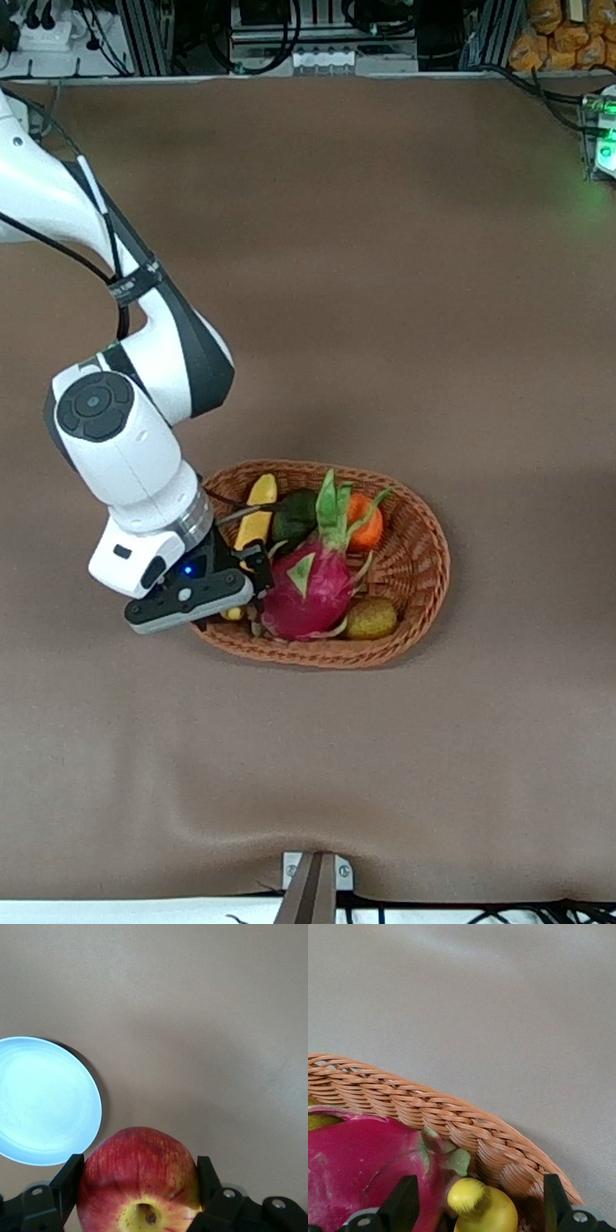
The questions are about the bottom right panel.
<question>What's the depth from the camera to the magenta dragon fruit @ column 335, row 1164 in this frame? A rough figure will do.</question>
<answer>16 cm.</answer>
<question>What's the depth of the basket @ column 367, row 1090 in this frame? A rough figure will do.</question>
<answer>22 cm.</answer>
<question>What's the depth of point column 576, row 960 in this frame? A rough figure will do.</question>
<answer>27 cm.</answer>
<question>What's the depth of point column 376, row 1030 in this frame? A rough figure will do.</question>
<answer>30 cm.</answer>
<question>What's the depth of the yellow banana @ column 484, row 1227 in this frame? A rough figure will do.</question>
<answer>16 cm.</answer>
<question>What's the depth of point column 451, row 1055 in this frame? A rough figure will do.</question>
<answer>28 cm.</answer>
